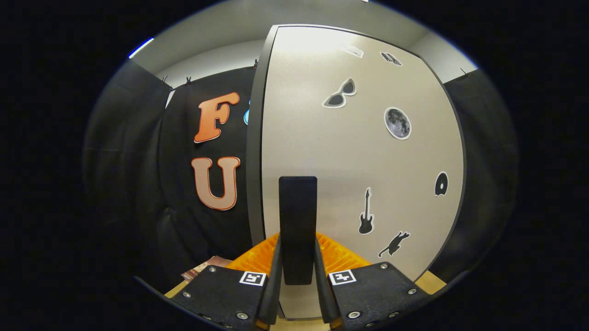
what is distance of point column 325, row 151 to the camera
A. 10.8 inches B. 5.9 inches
B
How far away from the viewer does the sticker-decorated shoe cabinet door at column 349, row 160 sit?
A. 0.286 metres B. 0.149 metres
B
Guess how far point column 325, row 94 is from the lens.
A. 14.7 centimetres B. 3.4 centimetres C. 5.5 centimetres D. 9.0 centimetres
A
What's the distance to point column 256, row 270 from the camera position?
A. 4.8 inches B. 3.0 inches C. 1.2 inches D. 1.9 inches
B
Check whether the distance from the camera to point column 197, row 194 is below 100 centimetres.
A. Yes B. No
A
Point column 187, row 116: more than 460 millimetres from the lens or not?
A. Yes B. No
A
